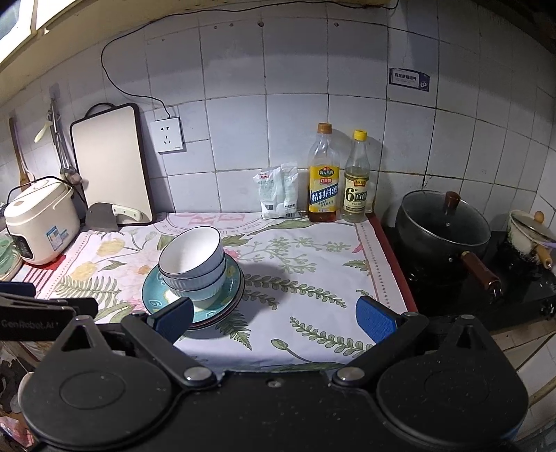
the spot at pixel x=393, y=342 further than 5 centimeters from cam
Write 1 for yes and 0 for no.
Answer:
1
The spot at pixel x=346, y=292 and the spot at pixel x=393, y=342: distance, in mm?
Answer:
449
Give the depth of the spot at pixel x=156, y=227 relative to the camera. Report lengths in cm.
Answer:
71.6
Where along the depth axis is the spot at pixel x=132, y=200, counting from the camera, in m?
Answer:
0.694
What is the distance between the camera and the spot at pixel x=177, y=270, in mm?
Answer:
433
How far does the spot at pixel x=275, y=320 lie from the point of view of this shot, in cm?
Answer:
45.4
